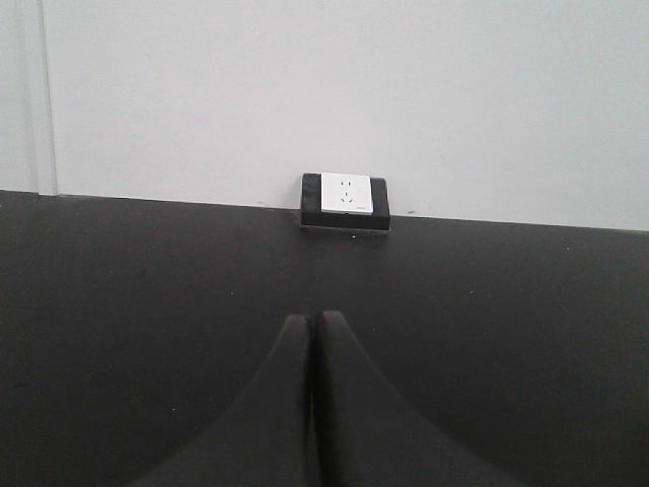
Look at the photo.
Prompt: The socket box at <346, 202>: less than 24 inches from camera?
Response: no

Prompt: Camera distance of the point at <27, 437>? Use inches.
Response: approximately 13.6 inches

Prompt: closest to cam between the point at <411, 336> and the point at <214, 278>?
Response: the point at <411, 336>

Prompt: I'm trying to tell which is farther from the camera, the point at <328, 249> or the point at <266, 311>.
Response: the point at <328, 249>

